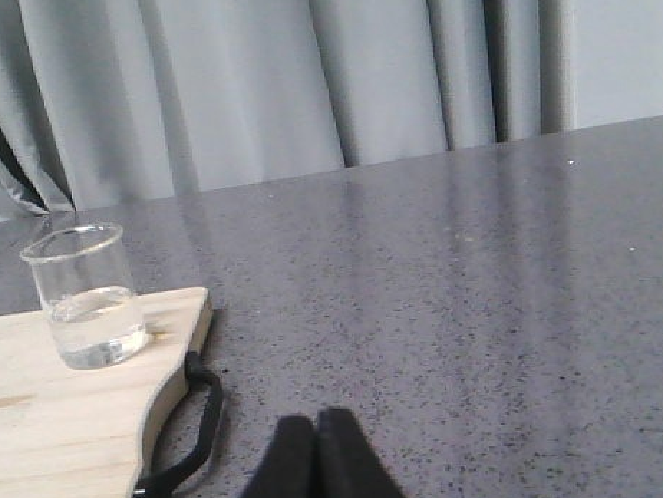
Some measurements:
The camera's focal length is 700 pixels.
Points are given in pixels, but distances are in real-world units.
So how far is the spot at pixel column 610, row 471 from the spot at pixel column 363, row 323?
approx. 16.6 cm
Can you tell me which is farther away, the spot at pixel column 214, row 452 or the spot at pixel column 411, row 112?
the spot at pixel column 411, row 112
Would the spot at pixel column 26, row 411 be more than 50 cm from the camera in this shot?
no
